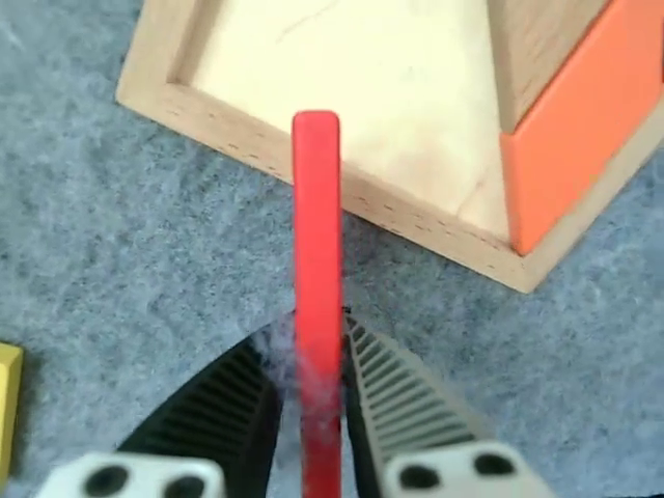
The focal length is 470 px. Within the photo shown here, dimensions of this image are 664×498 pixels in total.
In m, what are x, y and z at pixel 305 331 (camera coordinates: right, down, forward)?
(-0.006, 0.018, 0.103)

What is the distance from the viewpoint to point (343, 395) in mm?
108

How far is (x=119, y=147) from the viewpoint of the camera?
117 mm

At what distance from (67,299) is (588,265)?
15.0 cm

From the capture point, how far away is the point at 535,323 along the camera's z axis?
0.147 meters

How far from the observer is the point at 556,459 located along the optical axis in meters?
0.184

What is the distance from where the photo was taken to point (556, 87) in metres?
0.102

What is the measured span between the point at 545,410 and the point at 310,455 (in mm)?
100

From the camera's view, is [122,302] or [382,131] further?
[122,302]

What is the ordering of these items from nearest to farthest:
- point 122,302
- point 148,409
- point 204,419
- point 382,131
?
point 204,419
point 382,131
point 122,302
point 148,409

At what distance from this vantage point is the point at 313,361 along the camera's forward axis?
0.105 metres

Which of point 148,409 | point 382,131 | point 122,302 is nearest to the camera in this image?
point 382,131

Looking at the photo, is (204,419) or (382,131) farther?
(382,131)

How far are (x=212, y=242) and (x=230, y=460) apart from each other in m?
0.063

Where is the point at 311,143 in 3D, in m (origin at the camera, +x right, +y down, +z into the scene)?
(-0.004, -0.020, 0.089)

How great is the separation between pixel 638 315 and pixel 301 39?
130 mm

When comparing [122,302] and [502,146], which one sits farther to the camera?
[122,302]

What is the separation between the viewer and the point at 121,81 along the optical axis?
0.101 m

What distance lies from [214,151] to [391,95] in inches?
1.79

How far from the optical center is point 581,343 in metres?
0.153

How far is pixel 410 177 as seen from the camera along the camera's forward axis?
0.386 ft

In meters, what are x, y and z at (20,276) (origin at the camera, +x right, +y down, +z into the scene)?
(-0.087, 0.007, 0.131)

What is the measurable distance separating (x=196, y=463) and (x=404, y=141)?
8.1 centimetres
